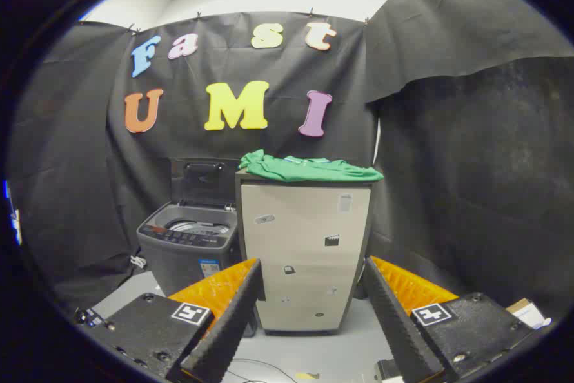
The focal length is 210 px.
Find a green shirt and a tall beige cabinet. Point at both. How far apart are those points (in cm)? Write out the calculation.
Green shirt: at (308, 168), depth ~ 57.0 cm
Tall beige cabinet: at (306, 255), depth ~ 58.0 cm
Difference across the image ~ 29.4 cm
Depth difference = 58.0 - 57.0 = 1.0 cm
Total distance = sqrt(difference across the image**2 + depth difference**2) = sqrt(29.4**2 + 1.0**2) = 29.4 cm
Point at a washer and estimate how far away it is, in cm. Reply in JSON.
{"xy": [189, 245], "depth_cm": 50.8}
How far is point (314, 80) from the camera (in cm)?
104.5
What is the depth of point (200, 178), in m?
0.770
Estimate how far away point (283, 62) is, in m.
0.984
